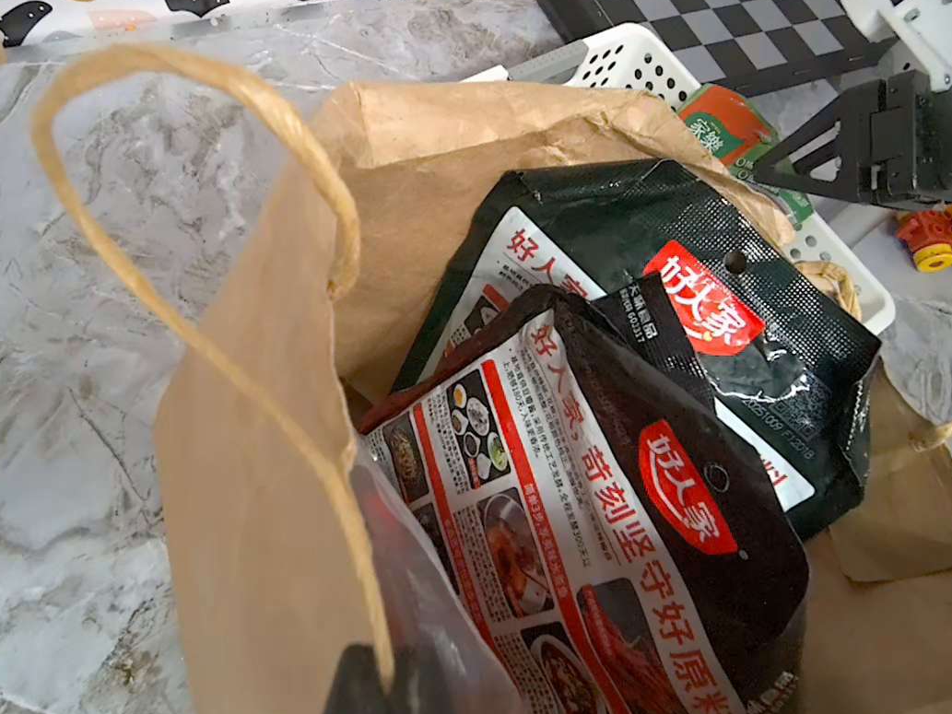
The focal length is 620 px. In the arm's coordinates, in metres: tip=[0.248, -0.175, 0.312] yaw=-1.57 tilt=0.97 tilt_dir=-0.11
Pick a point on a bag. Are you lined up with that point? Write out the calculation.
Bag: pixel (402, 156)
Spot straight below the gripper: (311, 684)
Gap right in the picture ≈ 0.010 m
Gap up in the picture ≈ 0.141 m
Picture right, in the arm's axes = (cos(yaw), sin(yaw)) = (cos(-1.57), sin(-1.57)) = (0.001, -1.000)
Picture up, in the arm's axes = (-sin(yaw), cos(yaw)) = (1.000, 0.001)
Move = gap right × picture right + gap up × picture up = 0.010 × (0.001, -1.000) + 0.141 × (1.000, 0.001) = (0.141, -0.010) m
Goal = tip + move = (0.248, -0.175) + (0.141, -0.010) = (0.389, -0.185) m
Distance to move = √(0.141² + (-0.010)²) = 0.141 m
Lined up (within 0.02 m)? 0.141 ≥ 0.02, so no
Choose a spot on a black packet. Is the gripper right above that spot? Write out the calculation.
Black packet: pixel (617, 214)
Spot straight below the gripper: (311, 684)
Gap right in the picture ≈ 0.102 m
Gap up in the picture ≈ 0.153 m
Picture right, in the arm's axes = (cos(yaw), sin(yaw)) = (cos(-1.57), sin(-1.57)) = (0.001, -1.000)
Picture up, in the arm's axes = (-sin(yaw), cos(yaw)) = (1.000, 0.001)
Move = gap right × picture right + gap up × picture up = 0.102 × (0.001, -1.000) + 0.153 × (1.000, 0.001) = (0.153, -0.102) m
Goal = tip + move = (0.248, -0.175) + (0.153, -0.102) = (0.401, -0.277) m
Distance to move = √(0.153² + (-0.102)²) = 0.184 m
Lined up (within 0.02 m)? 0.184 ≥ 0.02, so no
